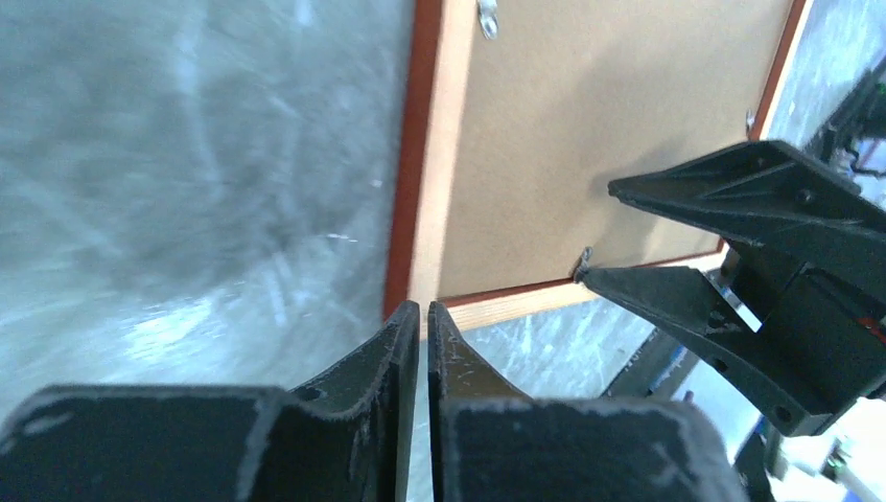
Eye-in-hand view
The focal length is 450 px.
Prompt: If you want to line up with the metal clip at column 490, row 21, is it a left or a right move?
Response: right

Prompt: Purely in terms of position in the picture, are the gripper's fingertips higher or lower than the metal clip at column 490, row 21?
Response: lower

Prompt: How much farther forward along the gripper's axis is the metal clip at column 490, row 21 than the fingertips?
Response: approximately 10.3 cm

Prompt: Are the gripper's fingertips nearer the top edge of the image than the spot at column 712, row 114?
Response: no

